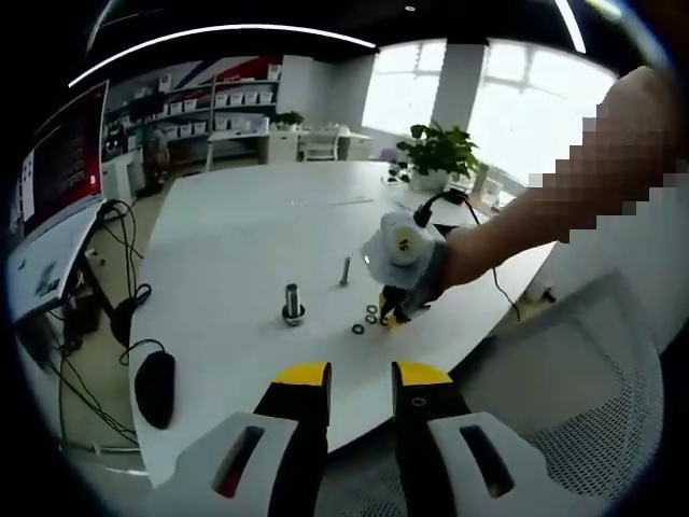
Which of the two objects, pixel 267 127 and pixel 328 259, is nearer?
pixel 328 259

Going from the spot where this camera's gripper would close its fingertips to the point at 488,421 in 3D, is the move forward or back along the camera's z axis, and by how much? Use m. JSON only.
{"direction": "back", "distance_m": 0.072}

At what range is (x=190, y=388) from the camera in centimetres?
20.2

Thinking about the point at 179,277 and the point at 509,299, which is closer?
the point at 179,277

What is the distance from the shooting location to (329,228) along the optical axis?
0.587 meters

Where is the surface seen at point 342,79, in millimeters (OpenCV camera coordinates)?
(-382, -4556, 4361)

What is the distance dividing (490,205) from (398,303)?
1.144 m

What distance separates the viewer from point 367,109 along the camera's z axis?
4.056m

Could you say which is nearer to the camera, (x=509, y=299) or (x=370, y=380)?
(x=370, y=380)

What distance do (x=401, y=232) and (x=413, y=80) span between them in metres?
4.232

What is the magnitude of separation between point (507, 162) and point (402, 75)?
2.626 m

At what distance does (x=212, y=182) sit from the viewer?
30.78 inches

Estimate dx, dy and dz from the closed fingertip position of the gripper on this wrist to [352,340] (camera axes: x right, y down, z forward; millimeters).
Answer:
(-6, 69, 201)

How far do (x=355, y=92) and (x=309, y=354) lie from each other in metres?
5.552

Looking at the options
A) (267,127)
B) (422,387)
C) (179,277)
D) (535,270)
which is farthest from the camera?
(267,127)

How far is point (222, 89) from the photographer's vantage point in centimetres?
368.3

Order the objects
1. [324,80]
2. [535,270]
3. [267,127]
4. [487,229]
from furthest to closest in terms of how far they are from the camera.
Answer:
[324,80]
[267,127]
[535,270]
[487,229]

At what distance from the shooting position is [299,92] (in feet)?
14.901

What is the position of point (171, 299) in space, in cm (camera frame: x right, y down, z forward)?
(-33.8, 7.1, 30.5)

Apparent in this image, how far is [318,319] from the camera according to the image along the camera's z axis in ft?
1.143

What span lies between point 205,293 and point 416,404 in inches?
15.70

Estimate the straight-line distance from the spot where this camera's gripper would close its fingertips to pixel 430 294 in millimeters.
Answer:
164

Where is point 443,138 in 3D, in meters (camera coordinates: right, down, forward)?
(0.416, -0.599, 0.943)

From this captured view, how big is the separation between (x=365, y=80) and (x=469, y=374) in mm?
5444

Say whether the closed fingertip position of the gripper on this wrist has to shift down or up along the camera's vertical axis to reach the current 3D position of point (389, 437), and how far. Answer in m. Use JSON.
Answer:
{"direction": "down", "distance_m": 0.164}

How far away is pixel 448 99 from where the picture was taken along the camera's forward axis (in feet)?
7.577

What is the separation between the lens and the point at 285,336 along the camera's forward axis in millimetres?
311
